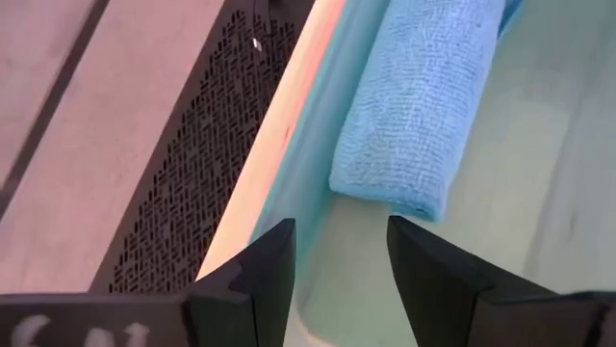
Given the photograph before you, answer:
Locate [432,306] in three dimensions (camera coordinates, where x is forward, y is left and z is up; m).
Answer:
(0.074, -0.029, -0.031)

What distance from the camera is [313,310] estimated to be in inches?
5.99

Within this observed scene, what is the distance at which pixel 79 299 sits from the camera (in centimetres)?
3.5

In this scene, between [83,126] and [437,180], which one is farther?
[83,126]

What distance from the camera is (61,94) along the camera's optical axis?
1.17m

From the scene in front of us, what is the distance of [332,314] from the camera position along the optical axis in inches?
5.91

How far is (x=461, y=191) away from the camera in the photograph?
0.15 meters

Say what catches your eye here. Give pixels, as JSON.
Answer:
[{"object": "rolled blue towel", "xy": [414, 106]}]

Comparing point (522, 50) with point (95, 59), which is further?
point (95, 59)

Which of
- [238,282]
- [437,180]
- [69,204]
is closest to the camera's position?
[238,282]

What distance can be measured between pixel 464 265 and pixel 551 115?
0.405 ft

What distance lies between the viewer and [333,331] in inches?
5.86

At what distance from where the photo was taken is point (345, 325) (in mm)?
148

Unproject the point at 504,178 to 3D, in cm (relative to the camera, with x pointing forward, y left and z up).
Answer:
(14.6, -9.2, -0.1)

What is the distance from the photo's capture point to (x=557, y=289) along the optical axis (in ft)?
0.44

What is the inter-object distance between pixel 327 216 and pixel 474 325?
10.3 centimetres

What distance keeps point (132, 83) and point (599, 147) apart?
128.2cm

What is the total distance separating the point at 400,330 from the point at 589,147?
120 mm
